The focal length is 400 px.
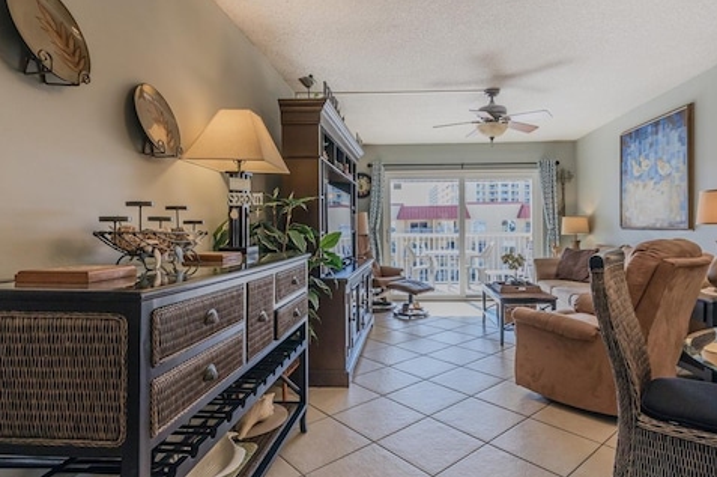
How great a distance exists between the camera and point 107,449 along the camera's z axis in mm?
970

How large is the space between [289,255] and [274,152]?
56cm

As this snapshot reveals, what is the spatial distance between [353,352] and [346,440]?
3.71ft

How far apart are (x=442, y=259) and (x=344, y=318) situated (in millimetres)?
3886

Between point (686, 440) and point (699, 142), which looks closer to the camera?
point (686, 440)

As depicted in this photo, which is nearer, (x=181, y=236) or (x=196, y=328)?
(x=196, y=328)

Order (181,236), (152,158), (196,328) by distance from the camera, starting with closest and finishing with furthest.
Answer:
(196,328), (181,236), (152,158)

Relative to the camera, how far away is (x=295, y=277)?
7.12 feet

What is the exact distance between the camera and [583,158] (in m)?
5.82

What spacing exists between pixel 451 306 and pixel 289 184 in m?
3.69

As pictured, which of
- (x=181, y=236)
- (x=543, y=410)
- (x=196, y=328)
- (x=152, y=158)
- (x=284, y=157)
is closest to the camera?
(x=196, y=328)

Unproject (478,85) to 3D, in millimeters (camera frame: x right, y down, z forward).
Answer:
(1160, -1467, 3695)

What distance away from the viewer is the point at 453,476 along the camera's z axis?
1.88 m

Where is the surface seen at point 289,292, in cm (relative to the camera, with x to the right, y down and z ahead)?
(-34, 27, 206)

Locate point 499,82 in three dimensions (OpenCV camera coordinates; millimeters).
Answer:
(1329, -1461, 3589)

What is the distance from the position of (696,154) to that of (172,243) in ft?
14.1

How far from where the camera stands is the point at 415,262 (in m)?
6.73

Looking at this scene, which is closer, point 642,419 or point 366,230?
point 642,419

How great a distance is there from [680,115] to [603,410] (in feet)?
9.88

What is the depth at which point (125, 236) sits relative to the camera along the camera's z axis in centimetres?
131

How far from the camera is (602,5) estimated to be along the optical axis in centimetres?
225

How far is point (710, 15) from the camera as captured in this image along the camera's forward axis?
2330 millimetres

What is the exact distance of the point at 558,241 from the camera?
6.09 m
